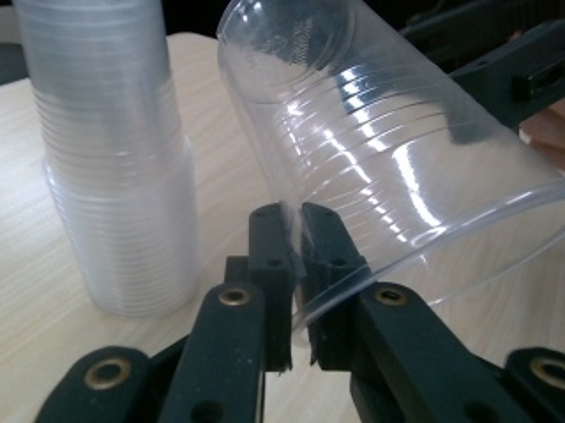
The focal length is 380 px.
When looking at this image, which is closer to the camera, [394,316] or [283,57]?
[394,316]

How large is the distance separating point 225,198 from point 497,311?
0.207 meters

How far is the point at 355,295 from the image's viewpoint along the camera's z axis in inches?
2.97

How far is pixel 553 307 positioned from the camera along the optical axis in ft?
0.859

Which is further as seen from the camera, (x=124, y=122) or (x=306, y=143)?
(x=124, y=122)

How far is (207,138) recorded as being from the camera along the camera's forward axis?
1.246 ft

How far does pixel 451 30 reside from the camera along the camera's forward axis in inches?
7.19

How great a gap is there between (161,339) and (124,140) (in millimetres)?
118

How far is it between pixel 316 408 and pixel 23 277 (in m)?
0.194

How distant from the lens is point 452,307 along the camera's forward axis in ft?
0.826

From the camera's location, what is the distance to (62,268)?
9.46 inches

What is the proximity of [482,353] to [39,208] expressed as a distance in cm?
31.8

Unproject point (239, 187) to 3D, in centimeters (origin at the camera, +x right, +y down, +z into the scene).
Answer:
(-3.7, -2.0, 32.4)

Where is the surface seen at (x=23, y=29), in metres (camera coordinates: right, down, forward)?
(-0.091, -0.064, 0.127)

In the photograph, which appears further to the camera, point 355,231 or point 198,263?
point 198,263

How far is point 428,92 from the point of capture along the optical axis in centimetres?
9.4

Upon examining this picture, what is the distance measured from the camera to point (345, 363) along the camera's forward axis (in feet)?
0.269
